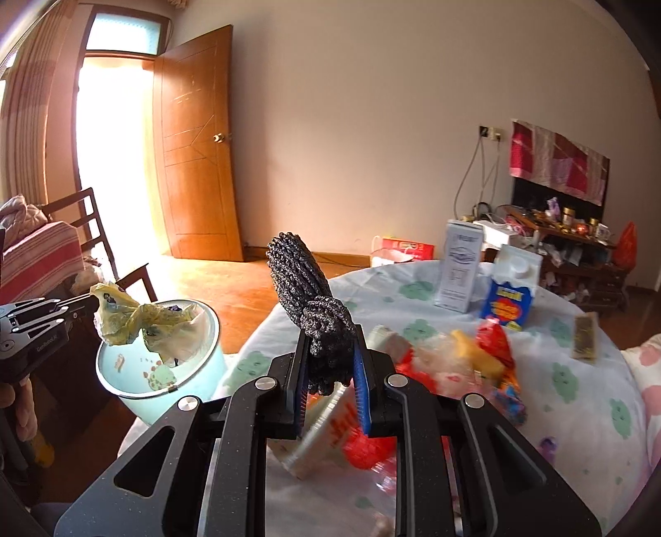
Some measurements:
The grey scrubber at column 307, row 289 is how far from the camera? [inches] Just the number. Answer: 5.9
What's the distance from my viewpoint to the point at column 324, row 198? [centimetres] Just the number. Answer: 170.7
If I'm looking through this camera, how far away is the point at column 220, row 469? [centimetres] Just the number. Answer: 4.0
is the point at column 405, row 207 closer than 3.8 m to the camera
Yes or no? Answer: Yes.
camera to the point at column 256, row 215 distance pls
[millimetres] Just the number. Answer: 1866
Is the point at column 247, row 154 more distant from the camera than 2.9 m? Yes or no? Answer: No.
